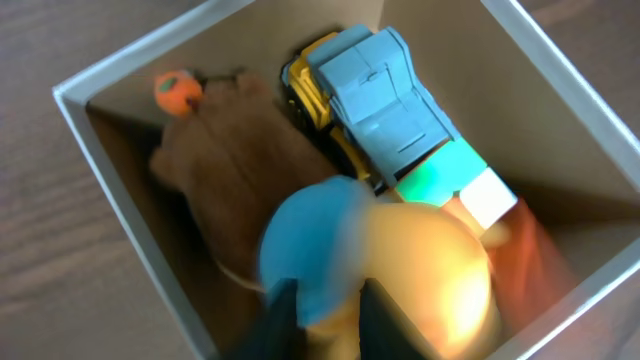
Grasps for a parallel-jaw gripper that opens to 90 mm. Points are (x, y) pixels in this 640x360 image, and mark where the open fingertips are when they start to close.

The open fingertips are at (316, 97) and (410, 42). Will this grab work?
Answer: Yes

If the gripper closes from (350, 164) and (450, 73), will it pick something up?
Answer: No

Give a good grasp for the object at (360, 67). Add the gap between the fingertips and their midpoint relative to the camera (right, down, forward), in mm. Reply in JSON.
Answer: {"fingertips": [[308, 105], [417, 34]], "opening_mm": 71, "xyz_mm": [21, -56, 163]}

